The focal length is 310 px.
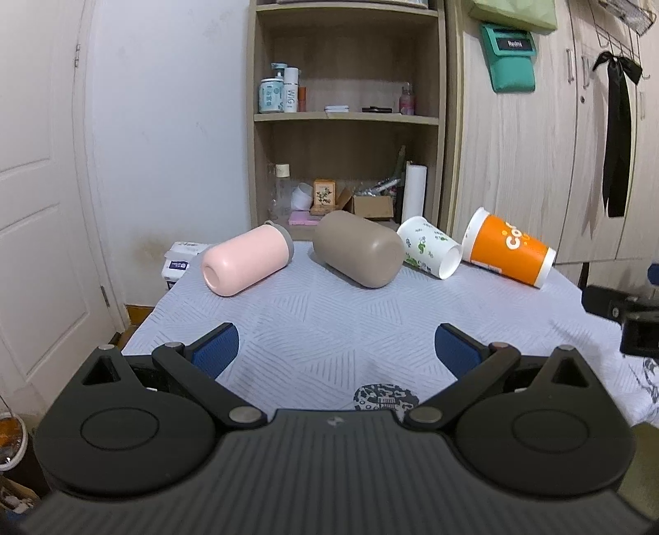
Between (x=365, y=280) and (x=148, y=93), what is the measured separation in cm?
120.5

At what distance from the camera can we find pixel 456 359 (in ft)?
0.388

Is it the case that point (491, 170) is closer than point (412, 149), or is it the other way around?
point (491, 170)

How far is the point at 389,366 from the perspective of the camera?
0.817 ft

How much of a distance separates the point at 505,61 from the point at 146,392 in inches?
31.99

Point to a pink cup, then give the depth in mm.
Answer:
(247, 260), 348 mm

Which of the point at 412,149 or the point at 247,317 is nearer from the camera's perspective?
the point at 247,317

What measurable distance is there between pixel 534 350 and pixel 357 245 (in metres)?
0.231

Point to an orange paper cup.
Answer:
(508, 253)

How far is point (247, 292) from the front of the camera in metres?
0.361

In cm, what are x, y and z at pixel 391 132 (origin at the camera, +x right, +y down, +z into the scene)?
(19.2, -41.2, 95.8)

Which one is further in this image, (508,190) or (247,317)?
(508,190)

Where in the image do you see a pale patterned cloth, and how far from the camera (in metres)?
[330,312], 0.328 metres

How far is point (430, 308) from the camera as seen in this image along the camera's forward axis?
33.5 cm

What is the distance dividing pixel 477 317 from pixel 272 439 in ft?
1.036

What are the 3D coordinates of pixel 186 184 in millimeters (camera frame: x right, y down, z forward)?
(-588, -286, 1113)

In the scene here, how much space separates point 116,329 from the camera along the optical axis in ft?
4.090

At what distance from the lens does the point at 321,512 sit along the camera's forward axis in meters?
0.036

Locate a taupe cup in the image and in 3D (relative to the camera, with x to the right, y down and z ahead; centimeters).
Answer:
(358, 249), at (2.8, -0.8, 35.3)

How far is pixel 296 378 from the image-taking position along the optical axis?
0.234 meters

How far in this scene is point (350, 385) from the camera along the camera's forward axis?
0.749ft

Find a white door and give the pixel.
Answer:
[36,206]
